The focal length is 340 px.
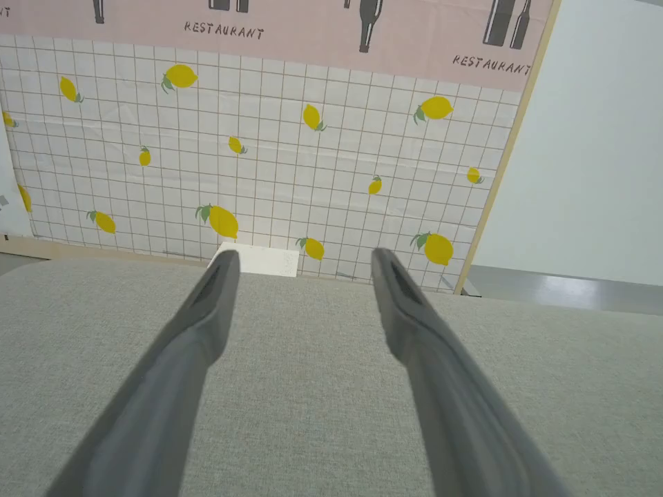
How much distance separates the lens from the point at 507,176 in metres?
1.049

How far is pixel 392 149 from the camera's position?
2.710ft

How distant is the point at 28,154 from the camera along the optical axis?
782 millimetres

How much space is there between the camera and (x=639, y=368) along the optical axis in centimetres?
36.7

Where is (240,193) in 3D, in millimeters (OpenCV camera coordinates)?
(-239, -146, 862)

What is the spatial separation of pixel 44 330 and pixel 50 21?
780mm

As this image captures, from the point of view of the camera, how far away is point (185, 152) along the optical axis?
0.804m

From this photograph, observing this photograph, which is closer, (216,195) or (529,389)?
(529,389)

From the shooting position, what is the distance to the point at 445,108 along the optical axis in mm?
789

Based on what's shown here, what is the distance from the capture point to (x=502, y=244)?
1.156m

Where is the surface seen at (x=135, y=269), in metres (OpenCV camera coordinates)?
(-0.246, 0.026, 0.399)

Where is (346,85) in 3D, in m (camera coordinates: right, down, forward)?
(0.032, -0.368, 0.755)

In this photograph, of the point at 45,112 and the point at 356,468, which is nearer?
the point at 356,468

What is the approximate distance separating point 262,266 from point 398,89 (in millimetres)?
524

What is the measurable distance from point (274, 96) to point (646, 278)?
53.95 inches

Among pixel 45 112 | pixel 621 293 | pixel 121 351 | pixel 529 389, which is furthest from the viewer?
pixel 621 293

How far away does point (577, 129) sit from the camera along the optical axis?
0.994 metres

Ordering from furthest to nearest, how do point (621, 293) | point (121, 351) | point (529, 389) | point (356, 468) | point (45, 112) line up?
point (621, 293), point (45, 112), point (529, 389), point (121, 351), point (356, 468)

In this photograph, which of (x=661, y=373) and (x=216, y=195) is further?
(x=216, y=195)

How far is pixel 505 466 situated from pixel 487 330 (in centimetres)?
35.2

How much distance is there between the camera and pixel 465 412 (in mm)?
77

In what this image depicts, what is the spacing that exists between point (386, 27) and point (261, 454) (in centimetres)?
79.3

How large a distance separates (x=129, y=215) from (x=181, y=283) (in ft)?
2.103
